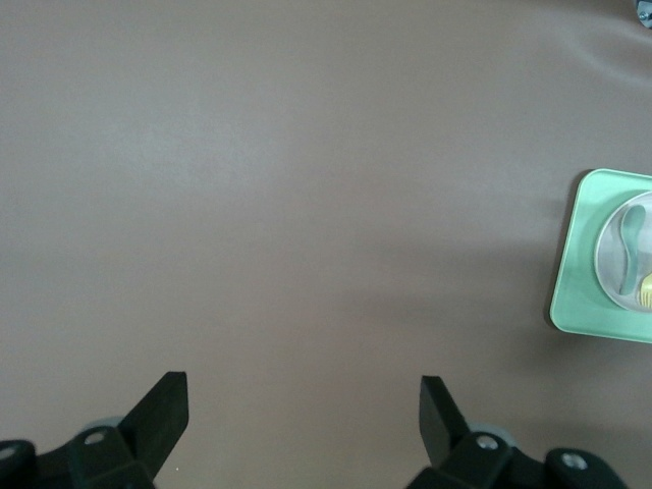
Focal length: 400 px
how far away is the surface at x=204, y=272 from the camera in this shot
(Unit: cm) That's 61.4 centimetres.
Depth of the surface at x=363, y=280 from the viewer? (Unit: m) The surface at x=363, y=280 sits about 0.625 metres away.
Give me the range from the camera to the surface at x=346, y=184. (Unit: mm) It's 607 millimetres away.
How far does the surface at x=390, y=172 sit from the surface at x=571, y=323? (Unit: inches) Around 15.3 inches.
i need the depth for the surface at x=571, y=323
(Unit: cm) Looks like 64.3 centimetres.
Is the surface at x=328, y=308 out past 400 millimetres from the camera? Yes
